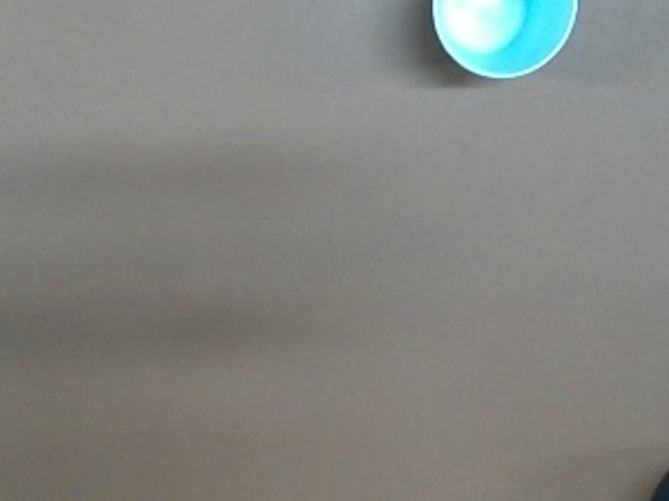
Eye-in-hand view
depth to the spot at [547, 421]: 607 mm
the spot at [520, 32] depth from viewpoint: 536 mm
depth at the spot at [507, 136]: 562 mm
